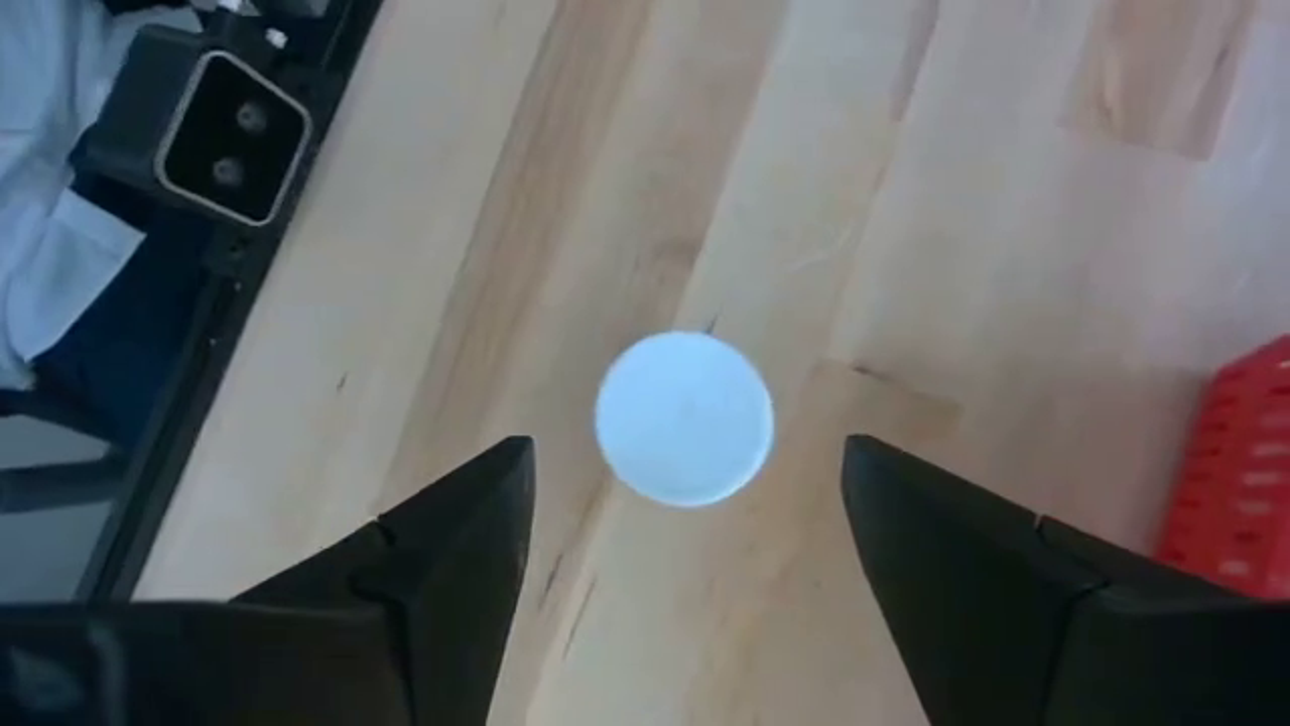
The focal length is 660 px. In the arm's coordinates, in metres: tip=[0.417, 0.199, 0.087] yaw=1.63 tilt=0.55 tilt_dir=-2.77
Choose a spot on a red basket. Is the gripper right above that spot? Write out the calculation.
Red basket: pixel (1224, 537)
Going straight down, the gripper lands at: (716, 468)
Offset right in the image ≈ 0.118 m
Offset up in the image ≈ -0.017 m
Image right, in the arm's axes = (cos(yaw), sin(yaw)) = (cos(1.63), sin(1.63)) = (-0.059, 0.998)
Image up, in the arm's axes = (-sin(yaw), cos(yaw)) = (-0.998, -0.059)
Move = offset right × image right + offset up × image up = 0.118 × (-0.059, 0.998) + (-0.017) × (-0.998, -0.059) = (0.010, 0.119) m
New position = tip + move = (0.417, 0.199) + (0.010, 0.119) = (0.427, 0.318) m
Distance to move = √(0.010² + 0.119²) = 0.119 m
Lined up (within 0.02 m)? 0.119 ≥ 0.02, so no
